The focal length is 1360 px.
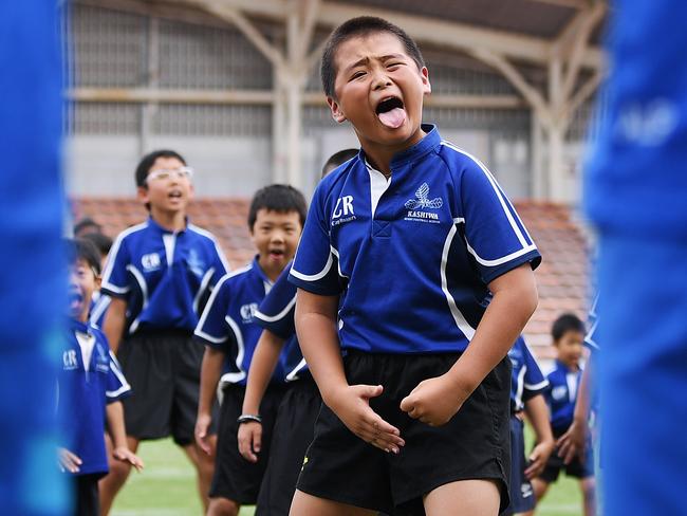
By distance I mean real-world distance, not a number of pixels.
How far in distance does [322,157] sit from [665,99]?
21.5m

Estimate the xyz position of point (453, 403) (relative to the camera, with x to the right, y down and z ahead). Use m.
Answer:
(0.24, 0.31, 2.94)

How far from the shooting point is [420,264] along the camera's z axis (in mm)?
3113

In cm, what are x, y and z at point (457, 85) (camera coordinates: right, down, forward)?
(195, -297, 2342)

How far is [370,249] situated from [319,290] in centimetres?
24

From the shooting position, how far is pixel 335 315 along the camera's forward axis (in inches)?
133

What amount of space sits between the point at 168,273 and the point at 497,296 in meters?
4.01

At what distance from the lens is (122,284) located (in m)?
6.79

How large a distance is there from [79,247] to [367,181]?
2.38m

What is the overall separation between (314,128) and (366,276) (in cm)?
1981

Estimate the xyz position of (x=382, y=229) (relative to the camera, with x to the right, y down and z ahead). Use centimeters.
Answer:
(9, -6, 315)

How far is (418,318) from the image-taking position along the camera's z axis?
3.11 metres

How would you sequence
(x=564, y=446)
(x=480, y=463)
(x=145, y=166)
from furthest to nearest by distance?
1. (x=145, y=166)
2. (x=564, y=446)
3. (x=480, y=463)

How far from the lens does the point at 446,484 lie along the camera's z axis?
2.99 meters

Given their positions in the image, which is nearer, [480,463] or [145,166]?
[480,463]

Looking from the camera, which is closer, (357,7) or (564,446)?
(564,446)

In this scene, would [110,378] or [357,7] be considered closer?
[110,378]

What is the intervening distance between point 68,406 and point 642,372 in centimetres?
340

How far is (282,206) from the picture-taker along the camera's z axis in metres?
5.21

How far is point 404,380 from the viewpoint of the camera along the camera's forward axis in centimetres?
312

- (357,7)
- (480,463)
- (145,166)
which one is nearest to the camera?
(480,463)

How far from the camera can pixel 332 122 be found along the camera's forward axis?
23.2 m

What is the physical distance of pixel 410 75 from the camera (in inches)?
125
